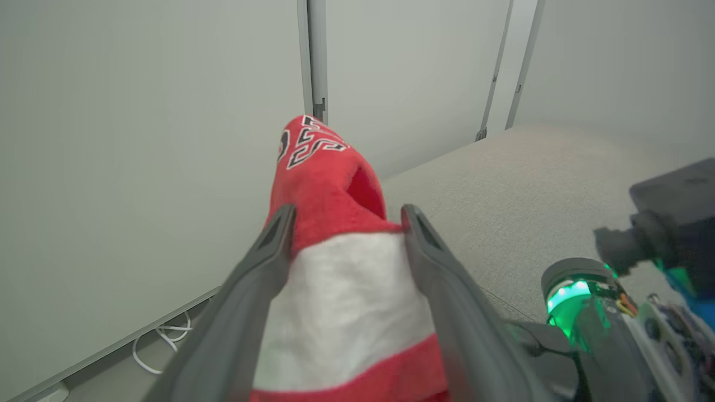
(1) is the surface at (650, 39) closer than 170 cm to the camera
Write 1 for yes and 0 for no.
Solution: 1
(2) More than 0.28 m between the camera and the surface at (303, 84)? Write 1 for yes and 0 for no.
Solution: 1
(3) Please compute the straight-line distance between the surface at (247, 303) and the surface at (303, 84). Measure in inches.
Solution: 26.7
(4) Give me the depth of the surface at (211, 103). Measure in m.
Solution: 0.541
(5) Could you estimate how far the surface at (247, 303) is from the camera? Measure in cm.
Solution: 6.9
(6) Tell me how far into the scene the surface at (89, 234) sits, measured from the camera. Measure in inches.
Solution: 18.6
